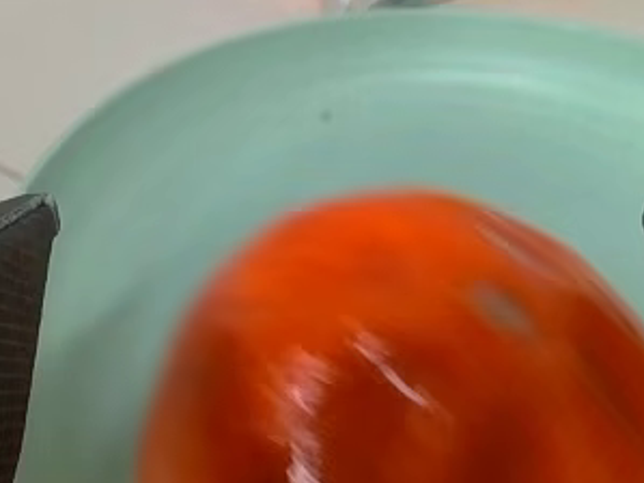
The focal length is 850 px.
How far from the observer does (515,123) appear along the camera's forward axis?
22.9 cm

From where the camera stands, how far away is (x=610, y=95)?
9.09 inches

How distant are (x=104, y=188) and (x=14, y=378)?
11.8 centimetres

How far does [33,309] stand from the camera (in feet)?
0.30

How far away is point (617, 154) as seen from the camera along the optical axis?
0.730ft

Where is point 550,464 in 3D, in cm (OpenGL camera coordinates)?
(2.5, -2.5, -10.1)

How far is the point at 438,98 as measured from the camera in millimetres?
235

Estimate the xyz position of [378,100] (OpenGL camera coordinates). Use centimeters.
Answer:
(1.5, 3.9, -23.3)

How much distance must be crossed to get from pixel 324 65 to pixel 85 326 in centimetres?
10.9

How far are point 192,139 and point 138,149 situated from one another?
0.01m

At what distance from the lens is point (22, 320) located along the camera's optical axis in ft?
0.29

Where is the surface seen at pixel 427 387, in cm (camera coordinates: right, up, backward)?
(1.2, -1.6, -9.9)

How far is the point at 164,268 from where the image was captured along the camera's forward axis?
0.18 metres

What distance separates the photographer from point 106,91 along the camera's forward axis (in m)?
0.24

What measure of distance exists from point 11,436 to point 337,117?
0.16 m

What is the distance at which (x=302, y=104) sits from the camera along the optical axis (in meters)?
0.23
